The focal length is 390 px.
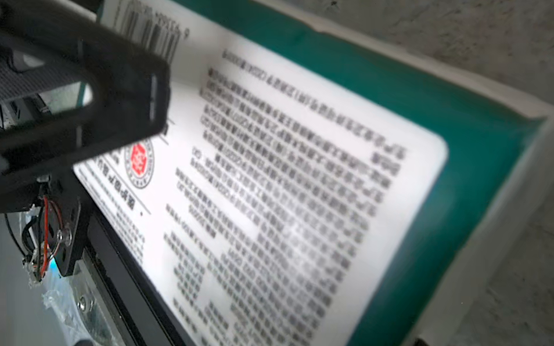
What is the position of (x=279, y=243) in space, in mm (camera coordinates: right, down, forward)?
(0, 15, 94)

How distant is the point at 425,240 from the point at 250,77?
0.052 meters

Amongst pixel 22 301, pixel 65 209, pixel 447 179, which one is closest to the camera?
pixel 447 179

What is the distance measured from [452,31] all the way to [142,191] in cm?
10.7

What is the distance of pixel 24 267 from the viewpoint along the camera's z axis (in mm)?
388

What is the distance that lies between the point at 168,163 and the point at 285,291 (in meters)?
0.050

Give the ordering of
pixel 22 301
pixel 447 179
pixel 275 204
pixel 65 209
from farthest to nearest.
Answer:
pixel 22 301 > pixel 65 209 > pixel 275 204 > pixel 447 179

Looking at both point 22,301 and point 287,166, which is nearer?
point 287,166

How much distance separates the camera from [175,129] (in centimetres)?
11.4

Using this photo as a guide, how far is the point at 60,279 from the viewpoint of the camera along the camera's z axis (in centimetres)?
31.4

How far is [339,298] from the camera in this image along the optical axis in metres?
0.086

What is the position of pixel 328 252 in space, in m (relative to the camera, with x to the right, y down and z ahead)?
(0.011, 0.015, 0.087)

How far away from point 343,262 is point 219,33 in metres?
0.062

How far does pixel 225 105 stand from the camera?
4.00 inches

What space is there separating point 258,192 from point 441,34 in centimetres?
7.5

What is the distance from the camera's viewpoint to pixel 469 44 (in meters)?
0.118

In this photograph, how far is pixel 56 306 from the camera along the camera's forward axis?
30.7 centimetres

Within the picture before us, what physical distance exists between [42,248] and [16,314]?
0.529ft

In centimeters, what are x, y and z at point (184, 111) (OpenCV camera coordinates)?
(-2.7, -1.7, 11.1)

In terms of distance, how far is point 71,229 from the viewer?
11.10 inches

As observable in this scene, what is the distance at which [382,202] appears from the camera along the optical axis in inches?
3.16

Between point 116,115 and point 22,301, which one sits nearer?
point 116,115

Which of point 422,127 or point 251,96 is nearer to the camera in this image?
point 422,127
